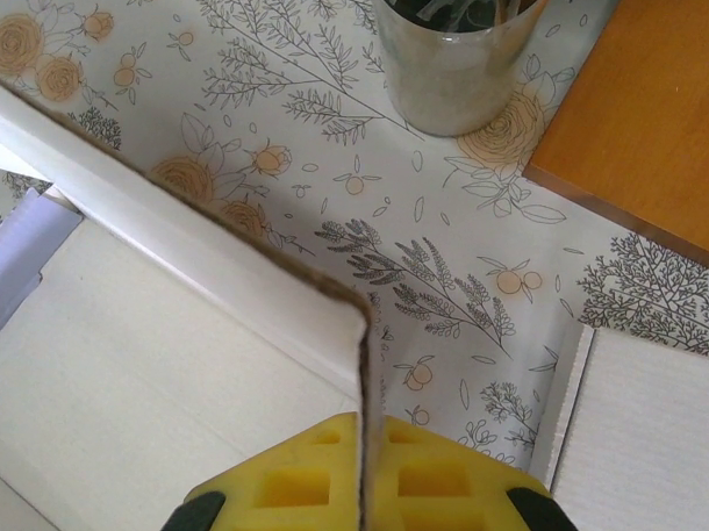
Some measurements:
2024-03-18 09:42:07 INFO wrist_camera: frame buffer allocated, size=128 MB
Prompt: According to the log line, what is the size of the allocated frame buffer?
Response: 128 MB

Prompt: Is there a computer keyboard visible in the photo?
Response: No

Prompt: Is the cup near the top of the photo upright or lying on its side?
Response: Upright

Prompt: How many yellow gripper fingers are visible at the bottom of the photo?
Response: Two

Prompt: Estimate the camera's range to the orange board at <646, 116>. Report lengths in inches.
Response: 7.7

